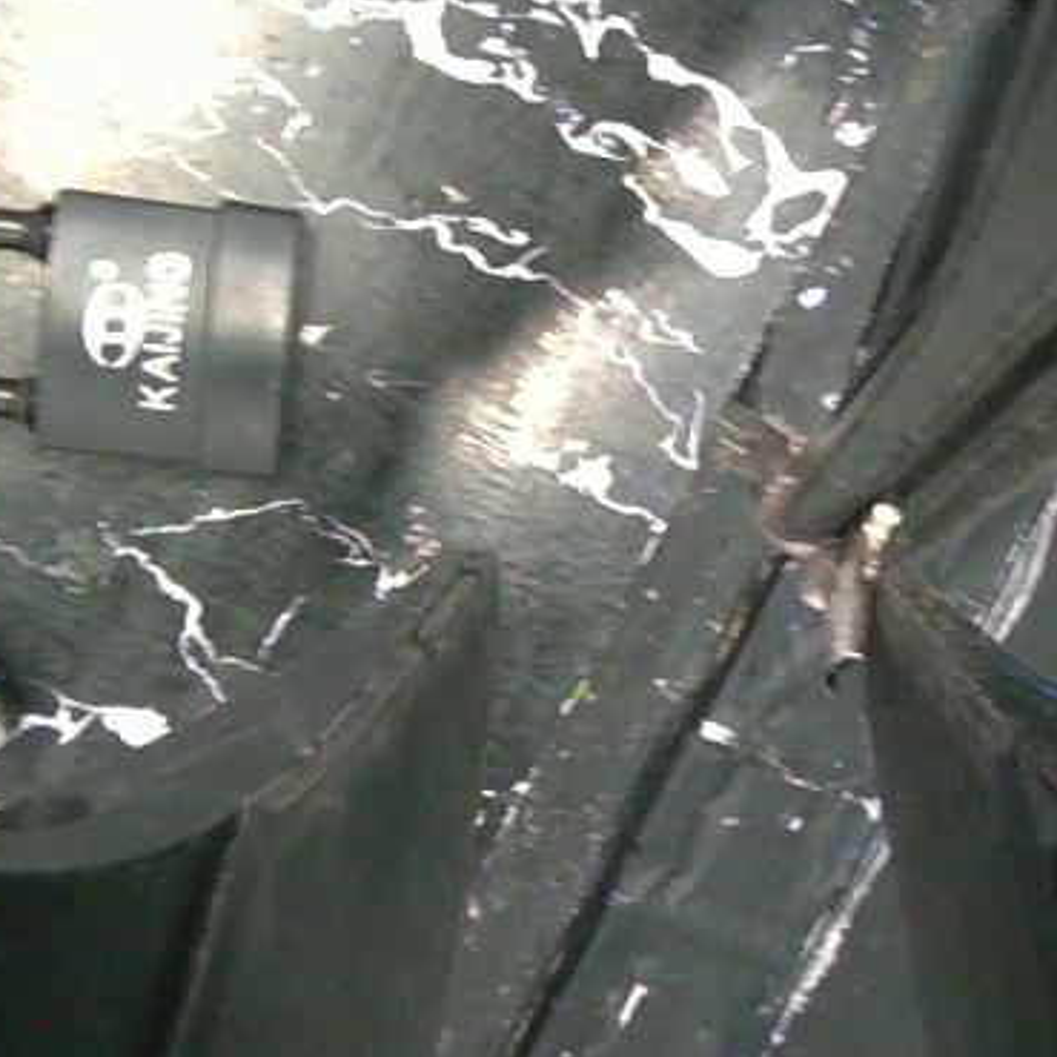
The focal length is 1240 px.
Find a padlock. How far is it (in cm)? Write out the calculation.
Position in the image: (173, 279)
Edges: (43, 442), (79, 192)
Apparent size = √((79 - 43)² + (442 - 192)²) = 253 px
Actual size ≈ 5.0 cm
Distance = focal length × actual size / apparent size = 1240 × 5.0 / 253 = 24.5 cm
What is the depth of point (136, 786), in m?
0.080
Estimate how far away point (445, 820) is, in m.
0.117
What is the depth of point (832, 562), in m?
0.159
